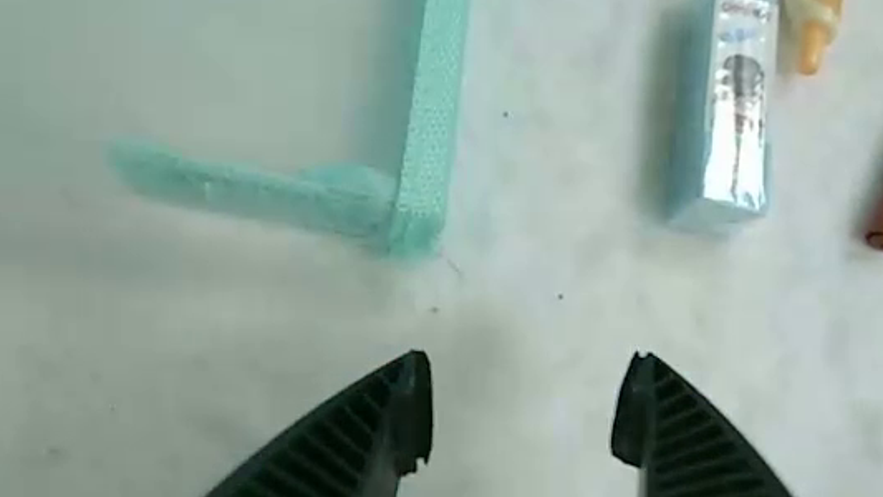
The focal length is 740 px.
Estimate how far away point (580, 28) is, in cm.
21.4
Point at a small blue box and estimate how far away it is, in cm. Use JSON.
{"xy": [723, 151], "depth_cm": 19.2}
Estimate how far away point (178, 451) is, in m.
0.173
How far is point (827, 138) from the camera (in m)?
0.217
